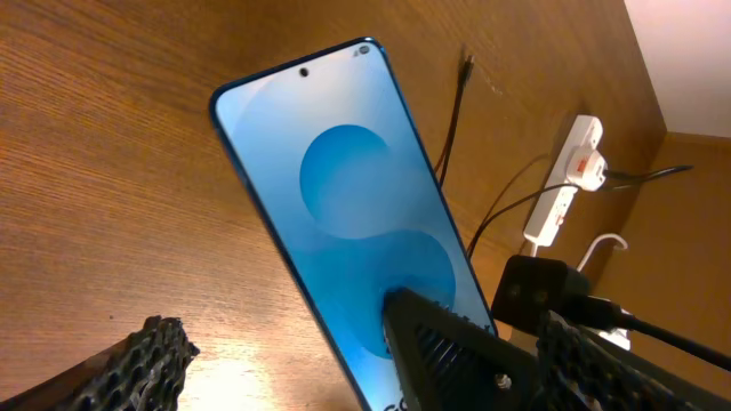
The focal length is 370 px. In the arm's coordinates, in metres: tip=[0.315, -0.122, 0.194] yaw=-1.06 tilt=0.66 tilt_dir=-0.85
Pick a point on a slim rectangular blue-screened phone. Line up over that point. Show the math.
Slim rectangular blue-screened phone: at (313, 121)
Going straight down, the gripper lands at: (274, 259)
Error right in the picture ≈ 0.022 m
Error up in the picture ≈ 0.047 m
Picture right, in the arm's axes = (cos(yaw), sin(yaw)) = (cos(-1.06), sin(-1.06)) = (0.489, -0.872)
Picture up, in the arm's axes = (-sin(yaw), cos(yaw)) = (0.872, 0.489)
Move = error right × picture right + error up × picture up = 0.022 × (0.489, -0.872) + 0.047 × (0.872, 0.489) = (0.052, 0.004) m
Target = tip + move = (0.315, -0.122) + (0.052, 0.004) = (0.367, -0.118) m
Length of the move = √(0.052² + 0.004²) = 0.052 m
Lined up before the move (within 0.02 m)? 0.052 ≥ 0.02, so no
